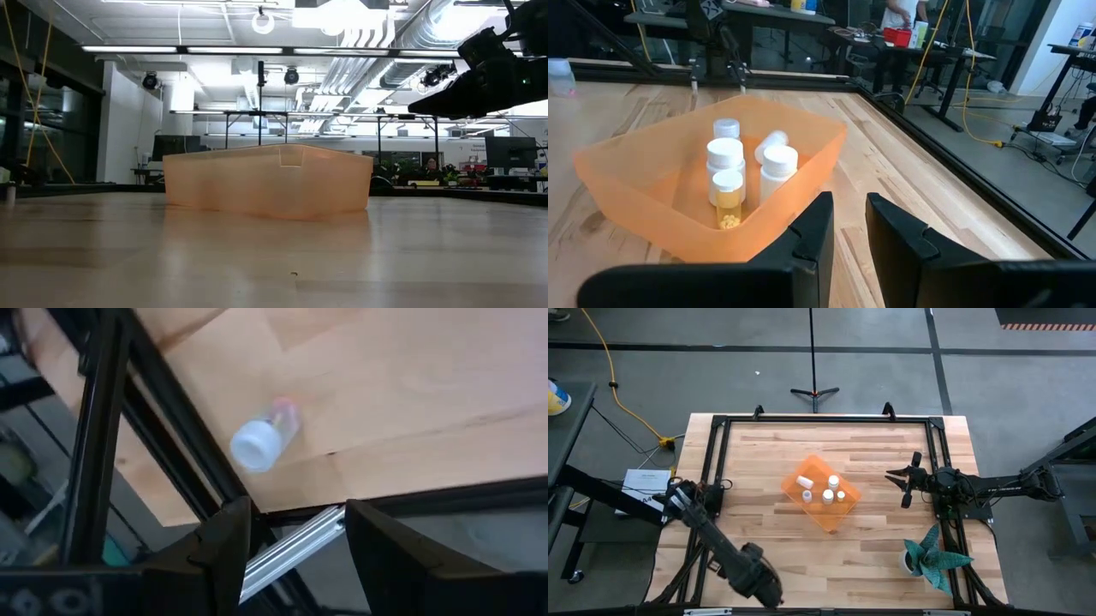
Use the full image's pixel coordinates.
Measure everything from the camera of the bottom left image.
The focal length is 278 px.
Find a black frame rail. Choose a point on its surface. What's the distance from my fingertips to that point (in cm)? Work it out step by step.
Where the fingertips would meet: pixel (301, 513), depth ≈ 11.0 cm
Black frame rail: pixel (163, 436), depth ≈ 29.4 cm
Forward = object depth − fingertip depth = 29.4 − 11.0 = 18.4 cm
Right of the fingertips ≈ -13.0 cm
Down from the fingertips ≈ -4.9 cm
Total distance = √(forward² + right² + down²) = √(18.4² + (-13.0)² + (-4.9)²) = 23.1 cm
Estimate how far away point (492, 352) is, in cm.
16.2
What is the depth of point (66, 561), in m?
0.17
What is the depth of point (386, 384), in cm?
19.5
